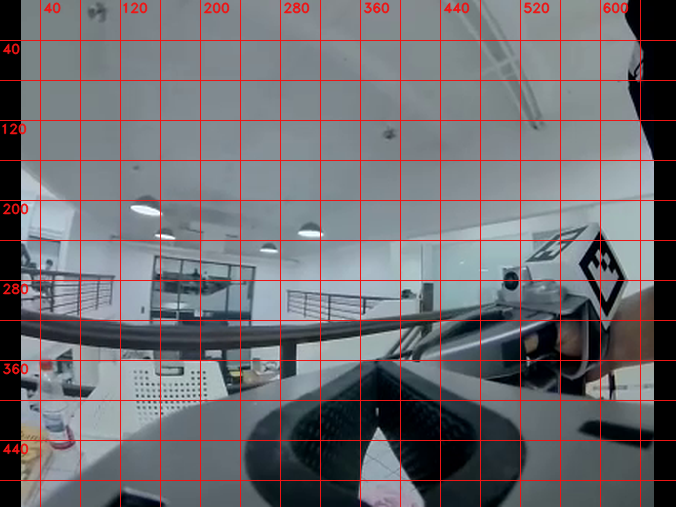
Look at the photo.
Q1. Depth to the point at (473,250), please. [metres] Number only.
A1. 4.87

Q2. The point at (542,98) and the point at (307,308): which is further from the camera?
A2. point at (307,308)

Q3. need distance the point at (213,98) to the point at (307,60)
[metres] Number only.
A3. 1.53

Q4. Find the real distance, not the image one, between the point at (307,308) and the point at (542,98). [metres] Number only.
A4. 7.30

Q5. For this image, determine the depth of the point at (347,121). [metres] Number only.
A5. 3.15

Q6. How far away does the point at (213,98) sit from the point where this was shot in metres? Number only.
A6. 2.75

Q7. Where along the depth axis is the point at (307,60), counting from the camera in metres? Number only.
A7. 2.17

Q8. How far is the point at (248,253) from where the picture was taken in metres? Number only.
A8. 7.39

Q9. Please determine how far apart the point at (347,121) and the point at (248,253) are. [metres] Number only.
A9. 5.57

